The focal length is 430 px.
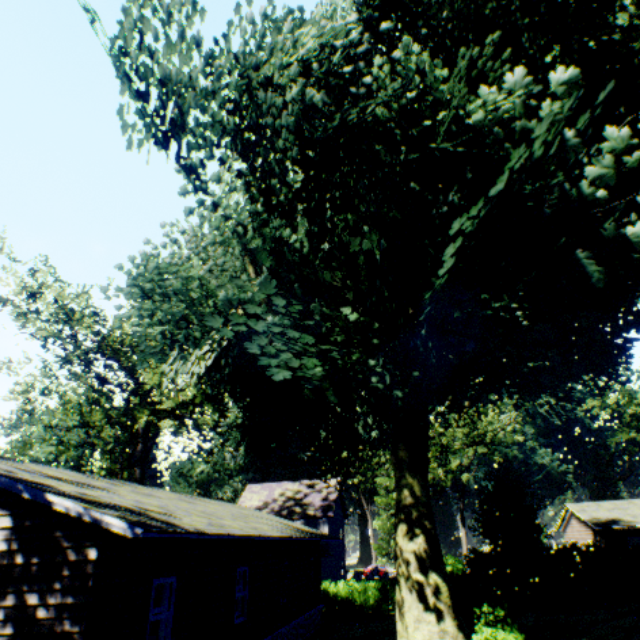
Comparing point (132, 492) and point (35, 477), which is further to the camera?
point (132, 492)

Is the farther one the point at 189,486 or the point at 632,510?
the point at 189,486

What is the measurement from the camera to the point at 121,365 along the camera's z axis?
34.2m

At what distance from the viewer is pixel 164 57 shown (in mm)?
10738

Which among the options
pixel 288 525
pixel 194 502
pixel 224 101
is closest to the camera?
pixel 224 101

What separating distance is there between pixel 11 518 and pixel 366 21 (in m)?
13.1

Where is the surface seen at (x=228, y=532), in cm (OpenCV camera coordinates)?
(-235, 554, 1116)

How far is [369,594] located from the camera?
2763cm

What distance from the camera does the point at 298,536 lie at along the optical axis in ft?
56.1

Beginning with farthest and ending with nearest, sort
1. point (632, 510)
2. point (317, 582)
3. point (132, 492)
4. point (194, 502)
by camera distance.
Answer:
point (632, 510), point (317, 582), point (194, 502), point (132, 492)

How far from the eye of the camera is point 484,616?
1234 cm

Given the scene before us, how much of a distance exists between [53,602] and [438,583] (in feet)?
37.2

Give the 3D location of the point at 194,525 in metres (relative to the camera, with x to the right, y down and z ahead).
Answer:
(-3.00, 4.99, 10.43)

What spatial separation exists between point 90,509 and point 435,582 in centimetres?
1143

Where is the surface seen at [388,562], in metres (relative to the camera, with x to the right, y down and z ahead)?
(11.77, 41.27, 71.15)

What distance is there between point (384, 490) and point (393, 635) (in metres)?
58.6

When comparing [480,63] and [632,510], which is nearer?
[480,63]

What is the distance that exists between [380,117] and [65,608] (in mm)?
11705

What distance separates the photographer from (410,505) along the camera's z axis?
1548 cm

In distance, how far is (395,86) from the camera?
8.83 metres

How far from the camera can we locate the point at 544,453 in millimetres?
71634

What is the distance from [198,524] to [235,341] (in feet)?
20.2

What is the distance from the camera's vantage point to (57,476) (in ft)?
38.8
